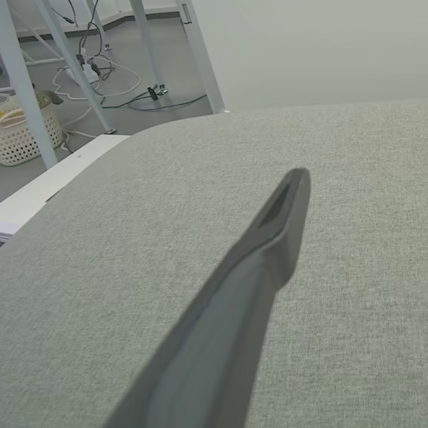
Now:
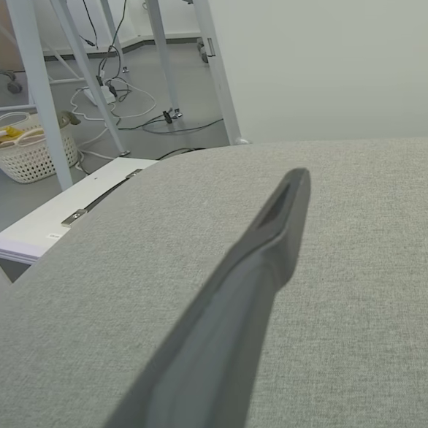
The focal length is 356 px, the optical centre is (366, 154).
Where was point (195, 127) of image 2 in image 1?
[181, 103]
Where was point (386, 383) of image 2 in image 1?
[364, 340]
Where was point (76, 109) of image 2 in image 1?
[59, 89]
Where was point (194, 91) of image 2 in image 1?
[179, 67]
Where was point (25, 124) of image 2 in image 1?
[6, 106]
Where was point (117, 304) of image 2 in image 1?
[89, 274]
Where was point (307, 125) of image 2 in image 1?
[292, 93]
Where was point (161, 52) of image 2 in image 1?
[141, 27]
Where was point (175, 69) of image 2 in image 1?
[159, 44]
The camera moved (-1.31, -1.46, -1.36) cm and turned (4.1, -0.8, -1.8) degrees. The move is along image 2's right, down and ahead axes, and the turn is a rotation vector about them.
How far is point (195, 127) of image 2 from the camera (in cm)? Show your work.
Same point in image 1: (181, 103)
Lens distortion: small
With the camera's turn undone = (181, 103) rotated by (-4.1, 0.8, 1.8) degrees = (190, 123)
Parallax in x = 190 - 195 = -5 px, too small to triangulate
Depth by eye ≈ 149.2 cm
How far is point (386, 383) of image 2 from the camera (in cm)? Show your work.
Same point in image 1: (364, 340)
Lens distortion: small
With the camera's turn undone = (364, 340) rotated by (-4.1, 0.8, 1.8) degrees = (362, 374)
Parallax in x = 362 - 386 = -24 px
Pixels from centre = 362 - 366 = -4 px
Depth = (focal length · move right - pixels from centre · move ahead) / parallax = (356 · (-1.31) - (-4) · (-1.36)) / (-24) = (-466.36 - 5.44) / (-24) = -471.8 / (-24) = 19.7 cm
